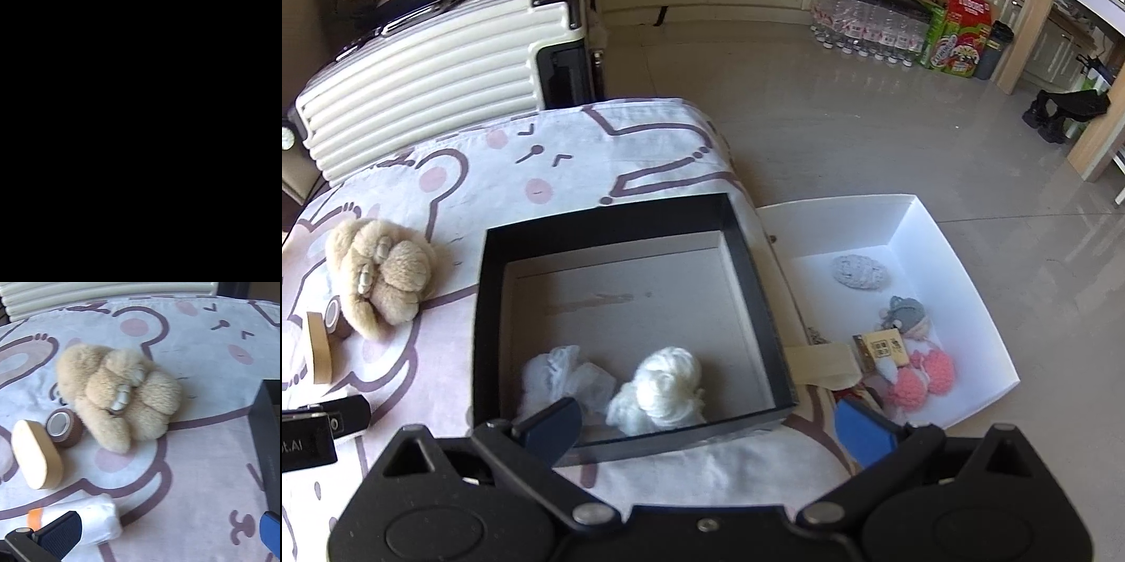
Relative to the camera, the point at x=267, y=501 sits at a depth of 25.2 cm.
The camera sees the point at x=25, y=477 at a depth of 27.9 cm.
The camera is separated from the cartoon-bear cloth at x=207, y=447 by 29.6 cm.
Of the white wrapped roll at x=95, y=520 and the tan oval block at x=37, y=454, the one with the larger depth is the tan oval block.
